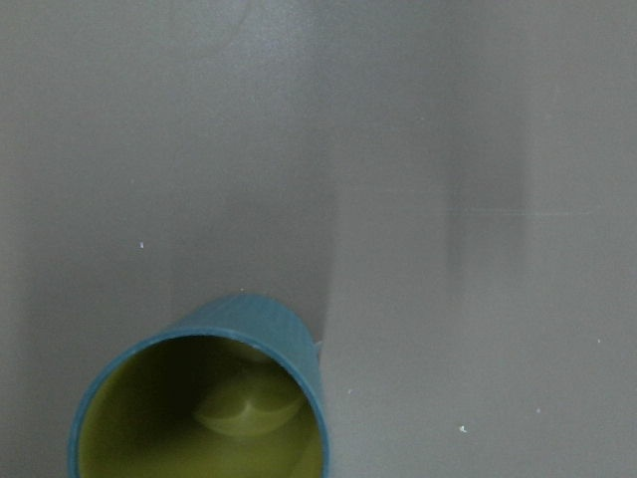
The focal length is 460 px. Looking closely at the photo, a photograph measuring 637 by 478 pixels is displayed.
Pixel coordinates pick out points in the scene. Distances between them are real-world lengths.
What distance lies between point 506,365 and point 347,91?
16.8 cm

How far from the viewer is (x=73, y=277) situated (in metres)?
0.238

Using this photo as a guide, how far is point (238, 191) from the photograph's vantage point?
0.239m

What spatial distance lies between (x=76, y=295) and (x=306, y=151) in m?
0.141

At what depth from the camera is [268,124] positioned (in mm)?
239

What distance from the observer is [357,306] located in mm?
243

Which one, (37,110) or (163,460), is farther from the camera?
(37,110)

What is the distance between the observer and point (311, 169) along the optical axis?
240 mm

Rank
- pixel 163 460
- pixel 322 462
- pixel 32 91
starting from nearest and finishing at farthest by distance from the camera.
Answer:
pixel 322 462
pixel 163 460
pixel 32 91

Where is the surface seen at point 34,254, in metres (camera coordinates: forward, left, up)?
(0.238, 0.148, -0.009)

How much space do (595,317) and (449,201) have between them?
0.331 ft

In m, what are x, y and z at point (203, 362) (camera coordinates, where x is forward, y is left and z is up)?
(0.241, 0.061, -0.066)

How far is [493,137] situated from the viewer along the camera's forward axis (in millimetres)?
242

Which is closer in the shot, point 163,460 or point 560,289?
point 163,460

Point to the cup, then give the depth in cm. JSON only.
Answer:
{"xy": [200, 399], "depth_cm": 24.1}

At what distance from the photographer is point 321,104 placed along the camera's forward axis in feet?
0.784

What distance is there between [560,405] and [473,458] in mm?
55

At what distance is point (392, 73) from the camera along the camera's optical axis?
24.0cm
